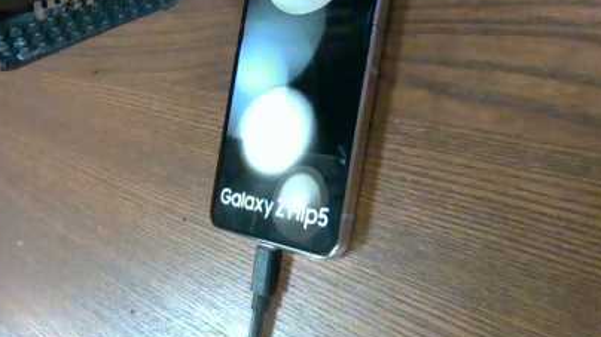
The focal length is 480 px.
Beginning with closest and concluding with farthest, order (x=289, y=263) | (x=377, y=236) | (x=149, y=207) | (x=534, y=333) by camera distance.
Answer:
(x=534, y=333), (x=377, y=236), (x=289, y=263), (x=149, y=207)

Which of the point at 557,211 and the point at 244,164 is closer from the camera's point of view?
the point at 557,211

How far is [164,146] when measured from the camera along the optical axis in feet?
0.83

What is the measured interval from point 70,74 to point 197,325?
0.21 m

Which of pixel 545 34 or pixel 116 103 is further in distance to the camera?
pixel 116 103

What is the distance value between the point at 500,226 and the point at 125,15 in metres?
0.18

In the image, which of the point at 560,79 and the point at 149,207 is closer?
the point at 560,79

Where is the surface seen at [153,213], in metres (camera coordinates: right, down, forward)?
(-0.073, 0.023, 0.252)

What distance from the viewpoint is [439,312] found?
0.14 meters

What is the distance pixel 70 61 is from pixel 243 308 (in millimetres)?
229

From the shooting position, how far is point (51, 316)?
0.31m

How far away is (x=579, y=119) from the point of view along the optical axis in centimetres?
12.5

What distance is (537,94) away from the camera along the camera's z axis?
5.25 inches

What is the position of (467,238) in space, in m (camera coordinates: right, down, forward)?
(0.051, 0.021, 0.141)

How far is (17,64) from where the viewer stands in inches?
8.16

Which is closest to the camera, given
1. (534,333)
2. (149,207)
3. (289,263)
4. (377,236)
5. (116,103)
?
(534,333)

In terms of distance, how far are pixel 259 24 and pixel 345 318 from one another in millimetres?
126

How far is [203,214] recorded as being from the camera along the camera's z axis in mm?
225

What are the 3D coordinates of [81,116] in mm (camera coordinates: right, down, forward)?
(-136, -32, 319)

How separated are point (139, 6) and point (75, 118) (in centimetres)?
12.8

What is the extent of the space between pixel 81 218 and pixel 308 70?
18.9cm

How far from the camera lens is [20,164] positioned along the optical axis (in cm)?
37.3

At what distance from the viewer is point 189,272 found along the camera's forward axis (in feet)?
0.74
